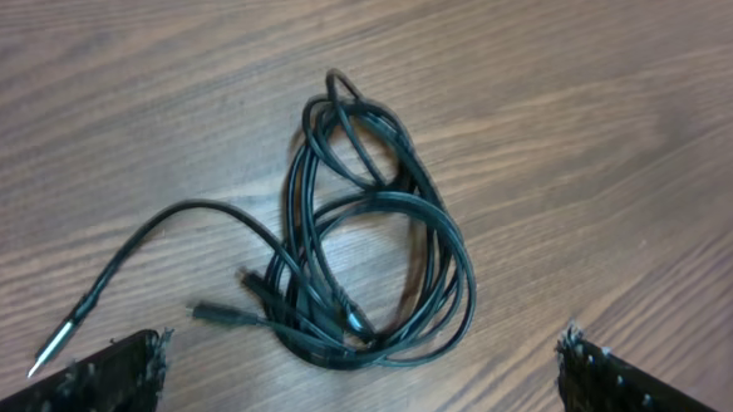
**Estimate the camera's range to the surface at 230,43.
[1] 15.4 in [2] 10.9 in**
2

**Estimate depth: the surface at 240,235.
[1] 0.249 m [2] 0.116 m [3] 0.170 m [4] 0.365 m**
1

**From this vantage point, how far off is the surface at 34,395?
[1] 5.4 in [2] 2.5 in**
2

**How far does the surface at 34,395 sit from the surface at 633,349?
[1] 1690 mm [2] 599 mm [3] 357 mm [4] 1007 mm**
3

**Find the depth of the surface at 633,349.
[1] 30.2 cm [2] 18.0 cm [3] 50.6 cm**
1

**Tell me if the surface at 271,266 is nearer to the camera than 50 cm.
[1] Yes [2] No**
1

